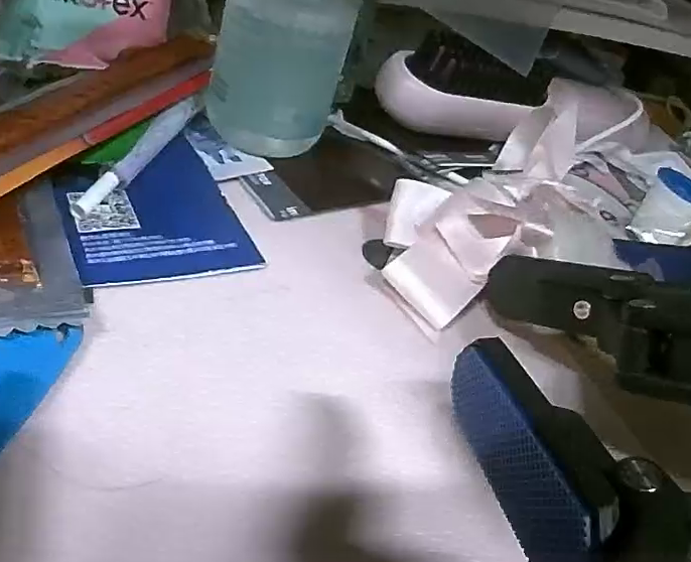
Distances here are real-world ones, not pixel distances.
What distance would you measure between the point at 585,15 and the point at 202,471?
1.003 feet

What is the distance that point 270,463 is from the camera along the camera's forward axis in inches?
5.34

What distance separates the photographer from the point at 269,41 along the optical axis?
0.641 feet

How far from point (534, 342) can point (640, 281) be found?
61 millimetres

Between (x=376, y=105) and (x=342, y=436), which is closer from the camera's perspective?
(x=342, y=436)

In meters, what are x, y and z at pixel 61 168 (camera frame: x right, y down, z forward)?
(-0.089, -0.034, 0.178)

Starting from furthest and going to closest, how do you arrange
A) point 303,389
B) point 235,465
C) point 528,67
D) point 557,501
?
point 528,67 → point 303,389 → point 235,465 → point 557,501

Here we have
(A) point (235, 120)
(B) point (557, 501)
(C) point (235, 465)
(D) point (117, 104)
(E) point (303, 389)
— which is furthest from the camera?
(A) point (235, 120)

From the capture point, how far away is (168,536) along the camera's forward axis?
11.4 centimetres

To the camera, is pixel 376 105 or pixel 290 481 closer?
pixel 290 481

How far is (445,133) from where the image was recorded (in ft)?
0.917

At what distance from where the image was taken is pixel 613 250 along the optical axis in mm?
210

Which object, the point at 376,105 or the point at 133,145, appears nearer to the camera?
the point at 133,145

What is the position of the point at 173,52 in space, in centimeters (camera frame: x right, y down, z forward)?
(-6.8, -9.2, 23.3)

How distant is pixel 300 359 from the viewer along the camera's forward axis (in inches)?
6.41

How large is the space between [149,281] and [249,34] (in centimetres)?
9.2

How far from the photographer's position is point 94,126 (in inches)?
7.00

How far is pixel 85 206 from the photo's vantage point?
0.552ft

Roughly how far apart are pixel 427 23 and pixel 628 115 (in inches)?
5.21

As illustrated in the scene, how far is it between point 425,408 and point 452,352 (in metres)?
0.026

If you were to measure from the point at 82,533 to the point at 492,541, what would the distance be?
3.59 inches

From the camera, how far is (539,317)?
0.569 ft

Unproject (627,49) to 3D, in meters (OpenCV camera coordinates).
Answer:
(0.230, -0.166, 0.428)
